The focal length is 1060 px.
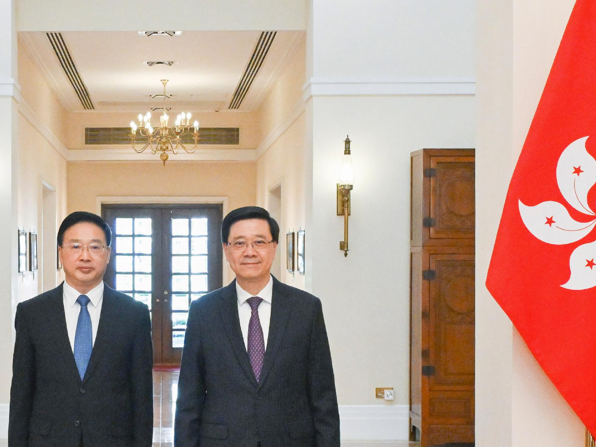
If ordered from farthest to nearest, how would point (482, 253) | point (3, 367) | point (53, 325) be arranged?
1. point (3, 367)
2. point (482, 253)
3. point (53, 325)

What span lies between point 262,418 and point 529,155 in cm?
131

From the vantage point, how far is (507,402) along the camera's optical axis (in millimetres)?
4035

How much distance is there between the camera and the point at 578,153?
383 centimetres

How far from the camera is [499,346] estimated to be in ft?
13.6

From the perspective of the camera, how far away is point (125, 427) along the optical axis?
3419 millimetres

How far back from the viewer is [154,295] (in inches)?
667

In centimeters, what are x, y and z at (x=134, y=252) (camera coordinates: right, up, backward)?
(-263, -47, -1683)

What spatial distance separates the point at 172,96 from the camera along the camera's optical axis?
50.2 feet

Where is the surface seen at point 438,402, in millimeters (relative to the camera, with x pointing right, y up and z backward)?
(1178, -1530, -9192)

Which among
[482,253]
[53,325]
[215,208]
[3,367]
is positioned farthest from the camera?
[215,208]

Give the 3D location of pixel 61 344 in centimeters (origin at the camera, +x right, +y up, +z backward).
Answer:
(-78, -40, -341)

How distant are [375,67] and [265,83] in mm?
4612

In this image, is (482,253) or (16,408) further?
(482,253)

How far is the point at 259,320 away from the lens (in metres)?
3.57

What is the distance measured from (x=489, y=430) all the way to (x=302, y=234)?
6035 millimetres

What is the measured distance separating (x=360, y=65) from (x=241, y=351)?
6470mm

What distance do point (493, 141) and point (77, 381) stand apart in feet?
6.23

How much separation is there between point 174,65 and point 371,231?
176 inches

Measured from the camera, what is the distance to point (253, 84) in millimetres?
14250

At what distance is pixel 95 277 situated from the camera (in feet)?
11.3

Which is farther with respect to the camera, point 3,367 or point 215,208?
point 215,208
